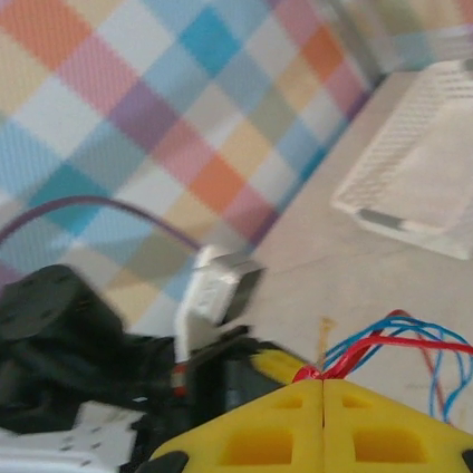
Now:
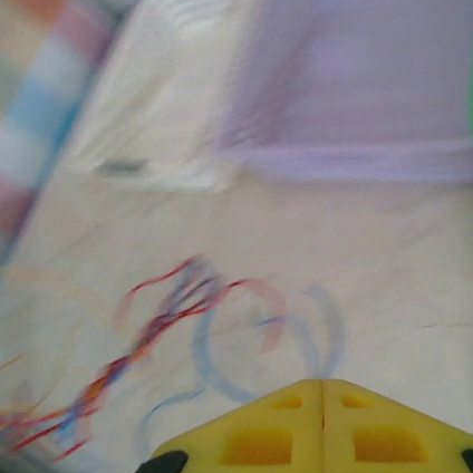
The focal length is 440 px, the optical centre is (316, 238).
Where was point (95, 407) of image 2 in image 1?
hidden
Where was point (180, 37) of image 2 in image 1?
[440, 110]
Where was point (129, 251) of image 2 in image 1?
[356, 286]
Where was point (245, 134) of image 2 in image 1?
out of view
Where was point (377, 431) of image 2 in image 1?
on the gripper
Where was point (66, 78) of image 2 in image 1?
[325, 123]
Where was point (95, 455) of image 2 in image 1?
hidden
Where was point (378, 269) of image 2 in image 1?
out of view
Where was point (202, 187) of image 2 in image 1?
[439, 251]
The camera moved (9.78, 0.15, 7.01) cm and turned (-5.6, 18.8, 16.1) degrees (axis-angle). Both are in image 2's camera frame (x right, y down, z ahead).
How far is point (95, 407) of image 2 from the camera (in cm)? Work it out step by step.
Same point in image 1: hidden, so can't triangulate
Depth ≈ 48.9 cm
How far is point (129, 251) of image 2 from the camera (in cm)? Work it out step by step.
Same point in image 1: (356, 286)
Lens distortion: small
With the camera's turn undone = (356, 286) rotated by (5.6, -18.8, -16.1) degrees = (218, 251)
Disparity in x = 218 - 129 = 89 px
Pixels from centre = 218 - 316 = -98 px
Depth = (focal length × move right - pixels from centre × move ahead) / disparity = (440 × 9.78 - (-98) × 7.01) / 89 = (4303.2 - (-686.98)) / 89 = 4990.18 / 89 = 56.1 cm
